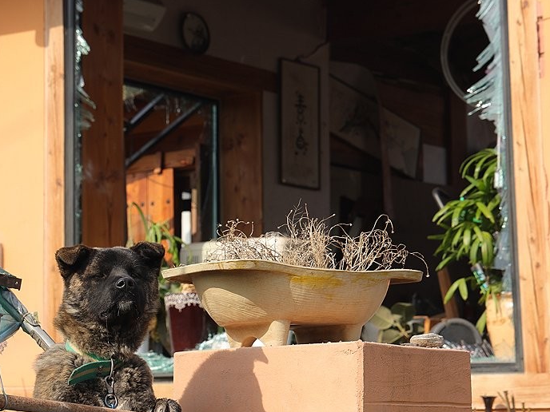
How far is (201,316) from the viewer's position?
6.12m

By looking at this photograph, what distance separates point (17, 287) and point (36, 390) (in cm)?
53

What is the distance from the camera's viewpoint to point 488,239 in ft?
17.0

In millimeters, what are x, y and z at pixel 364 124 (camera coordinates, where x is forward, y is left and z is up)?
(8943, -710, 655)

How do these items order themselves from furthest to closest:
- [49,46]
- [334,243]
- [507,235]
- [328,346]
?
[49,46] > [507,235] > [334,243] > [328,346]

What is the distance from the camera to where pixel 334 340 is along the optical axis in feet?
10.7

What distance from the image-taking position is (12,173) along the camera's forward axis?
6256mm

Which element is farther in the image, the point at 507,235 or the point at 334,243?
the point at 507,235

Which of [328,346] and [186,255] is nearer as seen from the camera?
[328,346]

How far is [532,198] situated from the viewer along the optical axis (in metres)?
4.58

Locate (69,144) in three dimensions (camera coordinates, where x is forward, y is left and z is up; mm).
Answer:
(6053, 1125, 335)

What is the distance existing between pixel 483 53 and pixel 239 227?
128 inches

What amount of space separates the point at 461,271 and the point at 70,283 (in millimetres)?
4880

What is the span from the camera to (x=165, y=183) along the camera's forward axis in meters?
8.44

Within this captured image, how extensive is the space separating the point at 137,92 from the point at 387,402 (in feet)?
17.6

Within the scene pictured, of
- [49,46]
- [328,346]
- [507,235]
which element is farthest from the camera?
[49,46]

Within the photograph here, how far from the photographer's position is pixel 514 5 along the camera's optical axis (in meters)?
4.73

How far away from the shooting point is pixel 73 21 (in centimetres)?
611

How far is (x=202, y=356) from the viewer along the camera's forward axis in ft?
10.8

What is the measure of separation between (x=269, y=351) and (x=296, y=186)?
16.6 feet

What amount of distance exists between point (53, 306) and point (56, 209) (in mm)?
530

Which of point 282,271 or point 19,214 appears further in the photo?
point 19,214

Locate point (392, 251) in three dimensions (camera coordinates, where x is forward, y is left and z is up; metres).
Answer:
(3.69, -0.39, -0.15)
